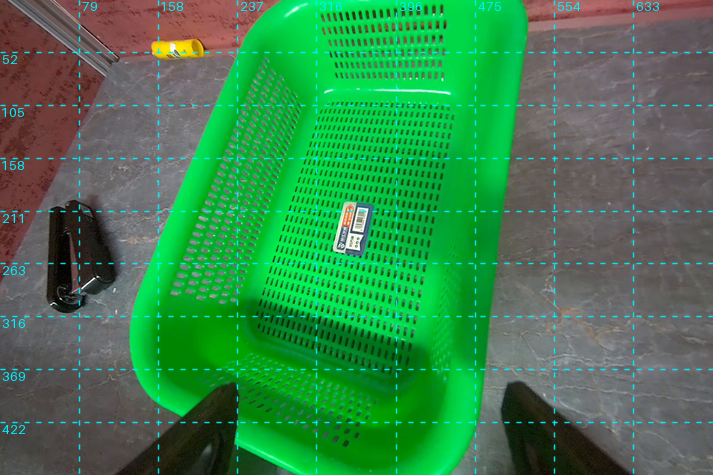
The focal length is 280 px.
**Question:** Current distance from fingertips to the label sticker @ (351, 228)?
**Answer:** 218 mm

